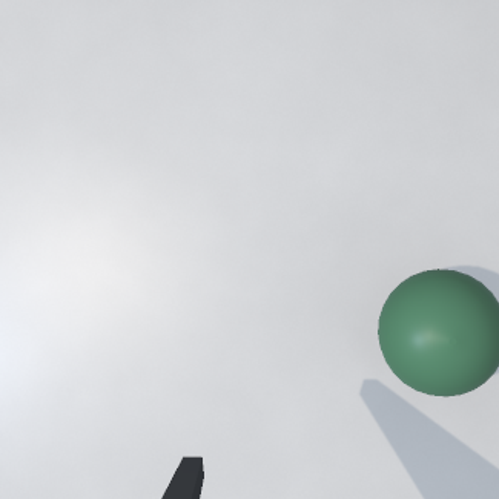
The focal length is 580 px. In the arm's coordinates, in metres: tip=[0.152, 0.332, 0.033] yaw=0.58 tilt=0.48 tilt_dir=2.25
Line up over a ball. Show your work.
Ball: at (442, 332)
Going straight down, the gripper lands at: (363, 387)
Offset right in the image: about 0.021 m
Offset up in the image: about 0.025 m
Image right, in the arm's axes = (cos(yaw), sin(yaw)) = (cos(0.58), sin(0.58)) = (0.836, 0.548)
Image up, in the arm's axes = (-sin(yaw), cos(yaw)) = (-0.548, 0.836)
Move = offset right * image right + offset up * image up = 0.021 * (0.836, 0.548) + 0.025 * (-0.548, 0.836) = (0.004, 0.032) m
New position = tip + move = (0.152, 0.332) + (0.004, 0.032) = (0.156, 0.364) m
Length of the move = sqrt(0.004^2 + 0.032^2) = 0.032 m
Lined up already (within 0.02 m)? 0.032 >= 0.02, so no
